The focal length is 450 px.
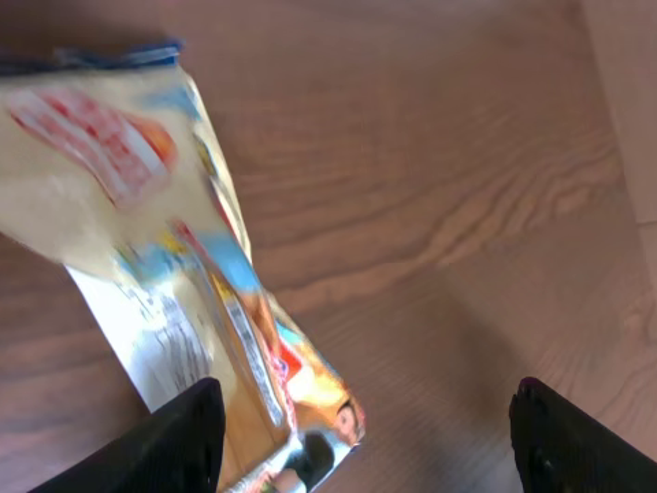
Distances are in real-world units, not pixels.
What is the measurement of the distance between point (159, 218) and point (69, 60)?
113 mm

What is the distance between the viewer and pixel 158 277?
0.141 meters

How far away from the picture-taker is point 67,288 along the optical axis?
0.183 meters

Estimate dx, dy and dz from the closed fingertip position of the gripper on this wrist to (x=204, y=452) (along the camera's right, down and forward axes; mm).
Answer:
(-31, 8, -4)

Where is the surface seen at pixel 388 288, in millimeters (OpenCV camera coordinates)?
(40, 28, 293)

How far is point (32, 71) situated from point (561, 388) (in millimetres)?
471

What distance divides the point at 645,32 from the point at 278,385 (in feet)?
2.412

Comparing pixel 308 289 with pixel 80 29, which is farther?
pixel 308 289

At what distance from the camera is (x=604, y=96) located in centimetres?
63.1

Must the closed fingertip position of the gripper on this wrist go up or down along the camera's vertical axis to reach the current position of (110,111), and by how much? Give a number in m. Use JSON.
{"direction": "up", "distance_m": 0.071}

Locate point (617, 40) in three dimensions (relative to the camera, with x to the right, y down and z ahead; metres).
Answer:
(0.428, -0.305, 0.619)

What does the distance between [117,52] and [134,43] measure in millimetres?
11

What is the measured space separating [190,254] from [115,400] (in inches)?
3.61

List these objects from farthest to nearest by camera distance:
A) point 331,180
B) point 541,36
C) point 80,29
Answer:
point 541,36, point 331,180, point 80,29

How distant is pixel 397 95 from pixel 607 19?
1.697ft

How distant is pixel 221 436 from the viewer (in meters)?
0.100

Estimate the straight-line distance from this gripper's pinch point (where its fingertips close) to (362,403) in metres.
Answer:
0.181

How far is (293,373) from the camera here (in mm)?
177

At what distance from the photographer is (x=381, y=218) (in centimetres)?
29.7

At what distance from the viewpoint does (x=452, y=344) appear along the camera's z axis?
1.066 feet

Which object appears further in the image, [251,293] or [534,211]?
[534,211]

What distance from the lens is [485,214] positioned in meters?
0.379

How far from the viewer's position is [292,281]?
24.8 centimetres

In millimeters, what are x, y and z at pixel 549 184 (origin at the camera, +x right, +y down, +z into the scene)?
(243, -68, 469)

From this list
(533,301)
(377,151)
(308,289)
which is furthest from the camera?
(533,301)

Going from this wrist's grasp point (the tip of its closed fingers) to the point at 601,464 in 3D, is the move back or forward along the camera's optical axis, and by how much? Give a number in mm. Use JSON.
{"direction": "back", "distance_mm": 36}
